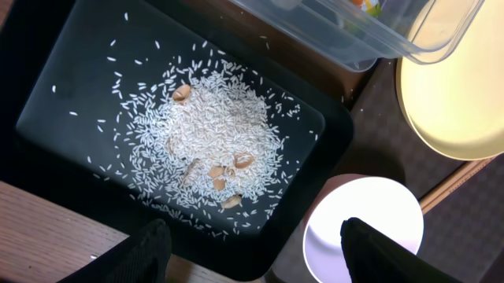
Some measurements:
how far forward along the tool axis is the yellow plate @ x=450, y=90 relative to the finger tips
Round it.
20 centimeters.
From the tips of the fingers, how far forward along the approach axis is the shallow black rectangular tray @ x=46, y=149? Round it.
13 centimeters.
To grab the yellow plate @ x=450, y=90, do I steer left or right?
Right.
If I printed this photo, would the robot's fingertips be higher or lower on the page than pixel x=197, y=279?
Higher.
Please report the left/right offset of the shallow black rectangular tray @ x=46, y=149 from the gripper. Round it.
19 centimeters left.
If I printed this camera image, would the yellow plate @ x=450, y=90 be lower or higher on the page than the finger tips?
Higher.
